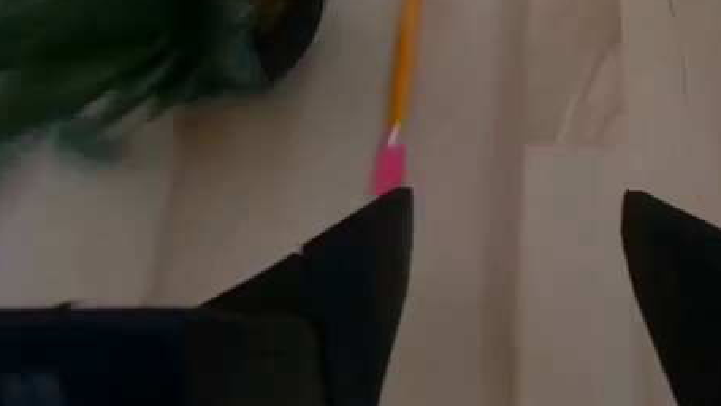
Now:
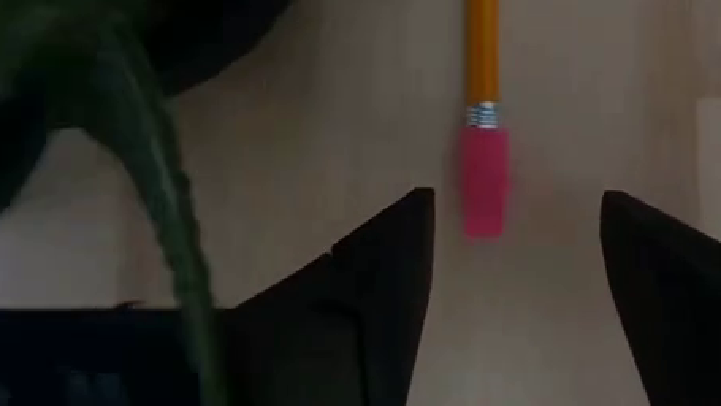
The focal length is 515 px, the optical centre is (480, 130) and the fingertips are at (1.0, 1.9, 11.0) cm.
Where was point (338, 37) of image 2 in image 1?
[319, 87]
